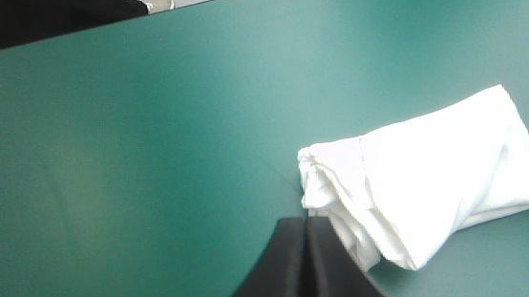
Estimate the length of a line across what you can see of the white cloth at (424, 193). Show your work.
Actual size ≈ 12.1 cm
Endpoints: (402, 122), (441, 245)
Size in pixels = √((441 − 402)² + (245 − 122)²) = 129 px
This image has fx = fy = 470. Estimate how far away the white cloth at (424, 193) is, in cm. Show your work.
Distance from the camera = focal length × actual size ÷ size in pixels = 470 × 12.1 ÷ 129 = 44.1 cm
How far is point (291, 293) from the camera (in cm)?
8.2
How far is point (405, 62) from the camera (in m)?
0.548
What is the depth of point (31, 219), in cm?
48.0
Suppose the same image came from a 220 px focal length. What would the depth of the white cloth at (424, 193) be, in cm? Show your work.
Distance from the camera = focal length × actual size ÷ size in pixels = 220 × 12.1 ÷ 129 = 20.6 cm
